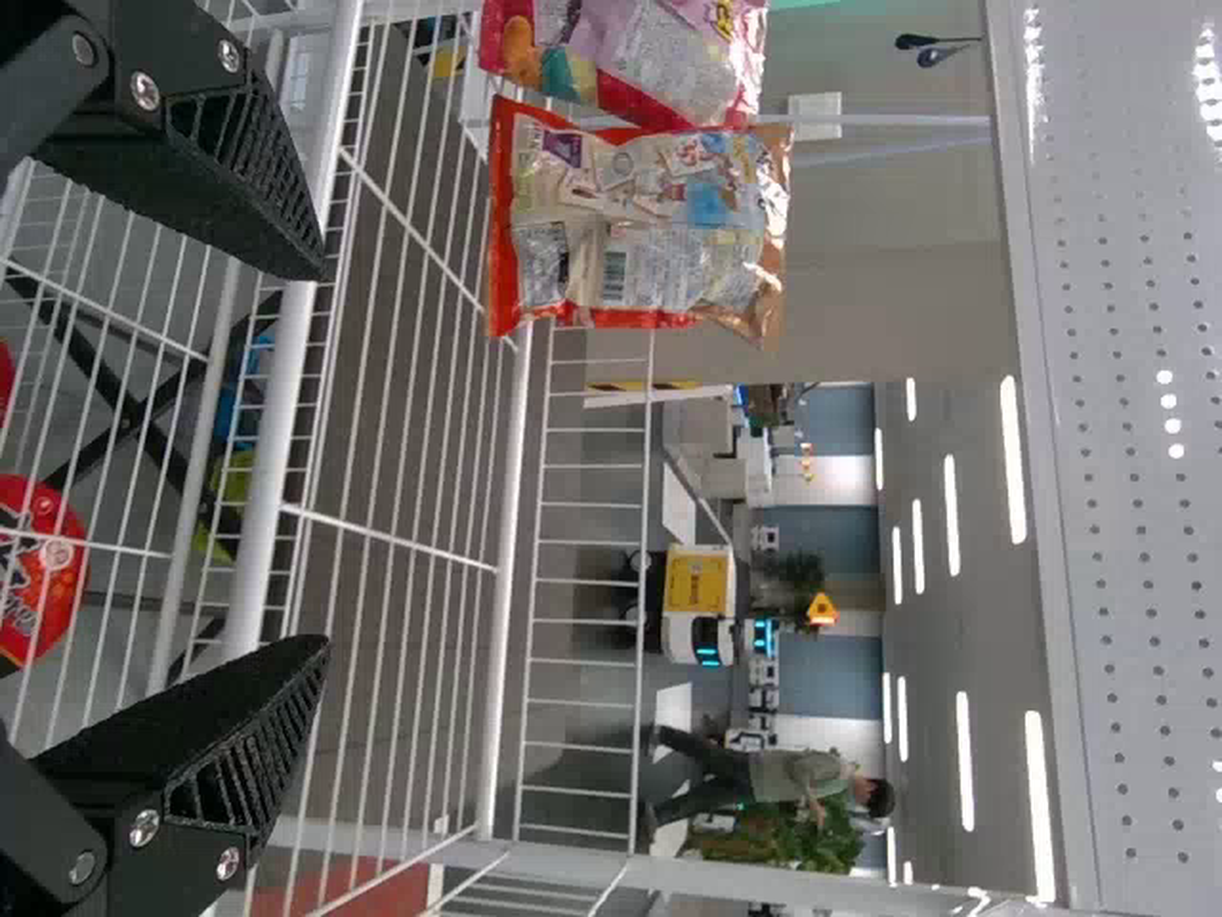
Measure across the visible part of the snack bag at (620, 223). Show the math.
Actual size ≈ 19.6 cm
Edges: (493, 216), (783, 233)
Size in the image = √((783 − 493)² + (233 − 216)²) = 290 px
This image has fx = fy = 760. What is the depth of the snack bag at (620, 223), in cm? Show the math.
Depth = focal length × actual size / size in the image = 760 × 19.6 / 290 = 51.4 cm
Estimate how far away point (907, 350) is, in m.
2.029
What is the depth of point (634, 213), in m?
0.501
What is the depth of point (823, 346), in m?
2.047
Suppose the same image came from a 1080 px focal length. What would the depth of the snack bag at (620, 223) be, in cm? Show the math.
Depth = focal length × actual size / size in the image = 1080 × 19.6 / 290 = 73.0 cm
